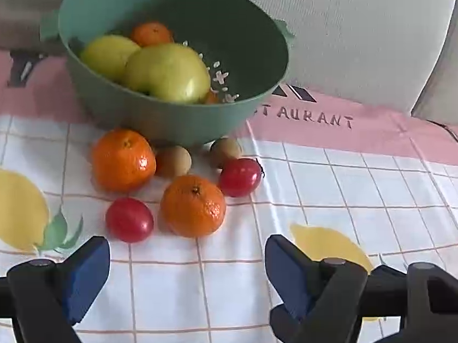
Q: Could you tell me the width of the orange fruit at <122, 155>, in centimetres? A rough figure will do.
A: 5
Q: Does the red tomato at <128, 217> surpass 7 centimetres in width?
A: No
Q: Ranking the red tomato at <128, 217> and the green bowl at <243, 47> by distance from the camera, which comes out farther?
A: green bowl
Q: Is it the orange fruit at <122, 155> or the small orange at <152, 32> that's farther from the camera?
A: small orange
